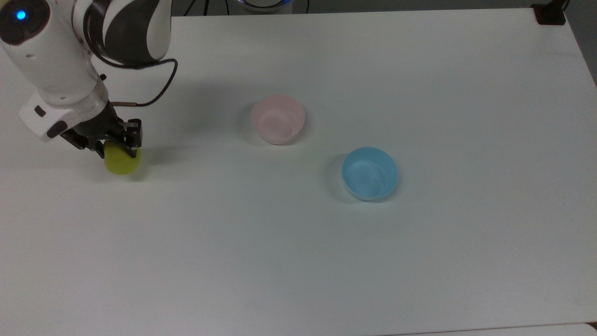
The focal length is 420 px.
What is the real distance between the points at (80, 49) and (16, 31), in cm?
8.2
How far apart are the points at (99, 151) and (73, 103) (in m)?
0.209
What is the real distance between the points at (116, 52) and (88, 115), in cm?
12.5
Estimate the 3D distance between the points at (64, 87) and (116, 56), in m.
0.082
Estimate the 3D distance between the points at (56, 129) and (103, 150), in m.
0.198
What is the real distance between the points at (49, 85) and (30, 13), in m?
0.094
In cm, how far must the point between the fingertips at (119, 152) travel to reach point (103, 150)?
2.9
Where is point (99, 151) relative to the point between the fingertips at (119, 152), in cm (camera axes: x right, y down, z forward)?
-2.5, -0.2, -2.9
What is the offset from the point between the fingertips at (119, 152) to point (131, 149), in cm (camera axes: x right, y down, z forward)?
3.4, -0.6, -2.2
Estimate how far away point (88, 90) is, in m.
0.614
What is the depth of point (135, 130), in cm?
73.8
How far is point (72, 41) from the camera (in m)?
0.555
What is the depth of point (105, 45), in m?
0.580
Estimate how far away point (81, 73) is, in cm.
58.6
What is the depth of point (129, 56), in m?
0.580
